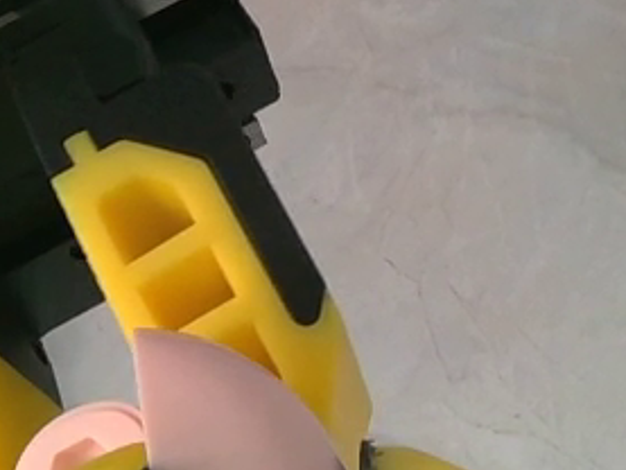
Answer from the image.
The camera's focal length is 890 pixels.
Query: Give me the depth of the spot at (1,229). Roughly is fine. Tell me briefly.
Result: Looks like 6 inches.
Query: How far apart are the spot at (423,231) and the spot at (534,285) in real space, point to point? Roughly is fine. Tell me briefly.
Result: ~3 inches
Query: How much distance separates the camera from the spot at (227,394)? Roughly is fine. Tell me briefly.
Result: 3 inches.
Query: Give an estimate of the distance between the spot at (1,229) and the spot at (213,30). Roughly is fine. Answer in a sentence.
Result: That's roughly 2 inches.
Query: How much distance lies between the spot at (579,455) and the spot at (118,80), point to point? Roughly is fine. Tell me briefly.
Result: Somewhere around 13 inches.
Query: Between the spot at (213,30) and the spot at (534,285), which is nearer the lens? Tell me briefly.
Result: Should be the spot at (213,30).
